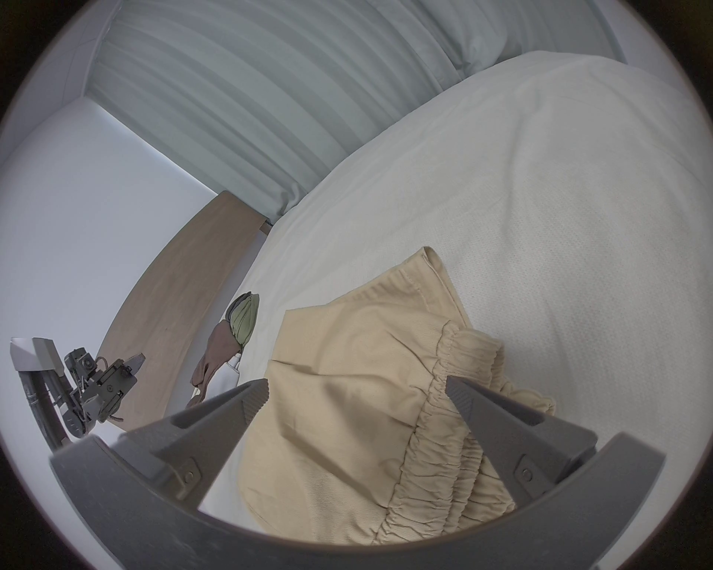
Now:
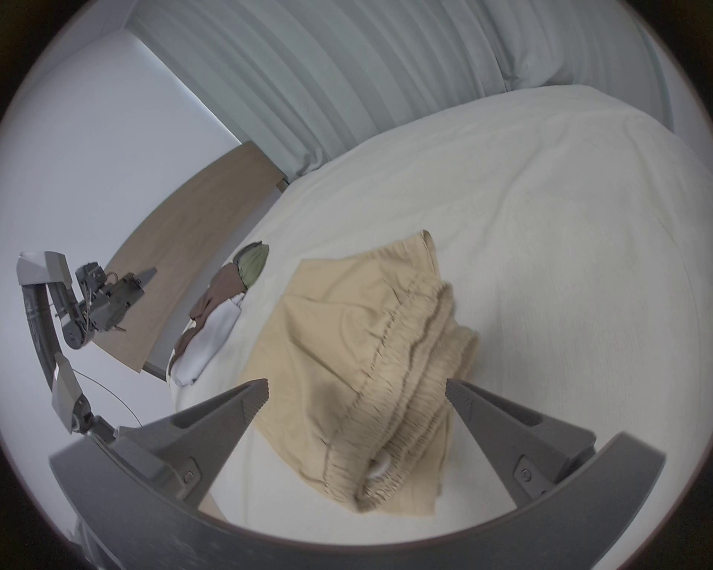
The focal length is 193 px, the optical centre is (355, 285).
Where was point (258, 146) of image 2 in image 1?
[234, 194]
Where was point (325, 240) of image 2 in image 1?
[311, 281]
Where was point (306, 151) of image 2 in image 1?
[282, 190]
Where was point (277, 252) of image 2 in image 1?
[267, 301]
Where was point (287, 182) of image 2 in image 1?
[270, 223]
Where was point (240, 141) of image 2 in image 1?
[216, 193]
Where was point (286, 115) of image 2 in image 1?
[254, 158]
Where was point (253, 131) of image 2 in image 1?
[226, 180]
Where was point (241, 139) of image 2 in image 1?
[216, 191]
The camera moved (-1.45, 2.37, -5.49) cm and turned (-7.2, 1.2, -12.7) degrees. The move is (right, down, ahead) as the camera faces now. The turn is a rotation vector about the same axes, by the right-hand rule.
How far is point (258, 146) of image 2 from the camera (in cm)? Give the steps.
Same point in image 1: (234, 194)
Lens distortion: too large to triangulate
Depth by eye ≈ 108.5 cm
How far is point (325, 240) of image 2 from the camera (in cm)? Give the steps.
Same point in image 1: (311, 281)
Lens distortion: small
With the camera's turn undone = (311, 281) rotated by (7.2, -1.2, 12.7) degrees = (311, 246)
Parallax in x = 311 − 325 = -14 px
Pixels from centre = 311 − 355 = -44 px
Depth = (focal length × move right − pixels from centre × move ahead) ÷ parallax = (193 × (-1.45) − (-44) × (-5.49)) ÷ (-14) = (-279.85 − 241.56) ÷ (-14) = -521.41 ÷ (-14) = 37.2 cm
